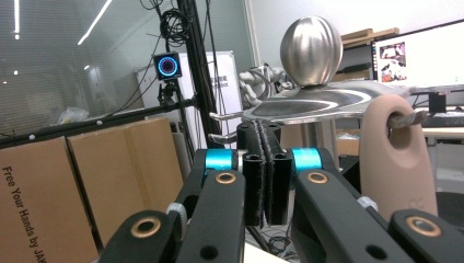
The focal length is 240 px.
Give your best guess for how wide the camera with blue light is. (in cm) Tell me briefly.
11.9 cm or so.
